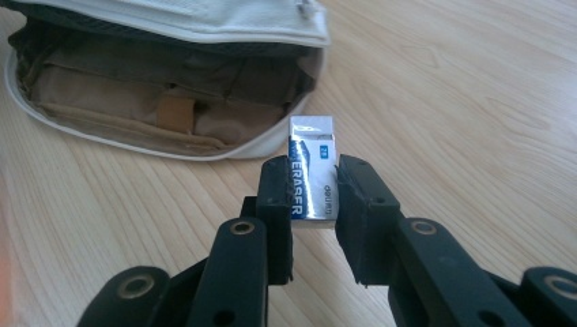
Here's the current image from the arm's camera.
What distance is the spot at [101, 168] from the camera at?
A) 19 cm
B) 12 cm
A)
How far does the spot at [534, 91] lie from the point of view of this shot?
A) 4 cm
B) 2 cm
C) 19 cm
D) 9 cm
C)
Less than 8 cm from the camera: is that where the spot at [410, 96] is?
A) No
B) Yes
A)
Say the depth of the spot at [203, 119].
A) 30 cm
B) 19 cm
B)
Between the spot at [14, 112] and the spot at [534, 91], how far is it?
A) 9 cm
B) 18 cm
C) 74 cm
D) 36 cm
D)
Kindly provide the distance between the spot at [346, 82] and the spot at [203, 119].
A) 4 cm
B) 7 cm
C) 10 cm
C)
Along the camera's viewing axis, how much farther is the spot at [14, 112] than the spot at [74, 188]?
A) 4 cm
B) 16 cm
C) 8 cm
A)
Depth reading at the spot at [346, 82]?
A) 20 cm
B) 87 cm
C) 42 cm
A)
